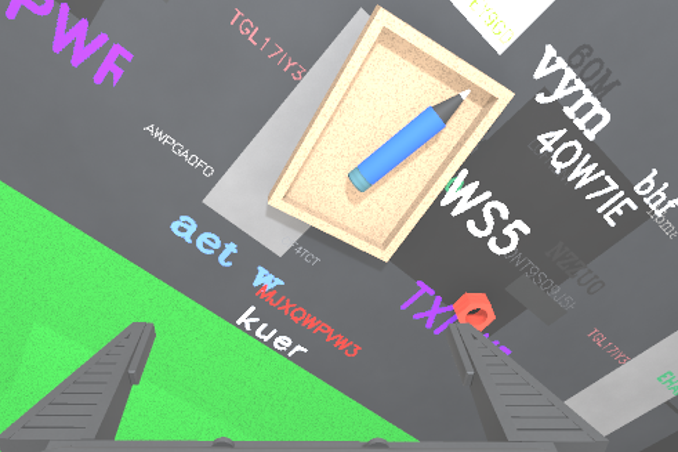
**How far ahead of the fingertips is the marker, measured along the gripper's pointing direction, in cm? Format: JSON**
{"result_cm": 17.8}

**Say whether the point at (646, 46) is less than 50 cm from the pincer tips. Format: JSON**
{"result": true}

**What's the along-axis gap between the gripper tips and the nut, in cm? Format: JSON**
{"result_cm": 18.4}

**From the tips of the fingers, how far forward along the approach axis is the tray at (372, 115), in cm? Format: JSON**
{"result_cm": 19.3}

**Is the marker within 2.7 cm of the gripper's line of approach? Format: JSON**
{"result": false}

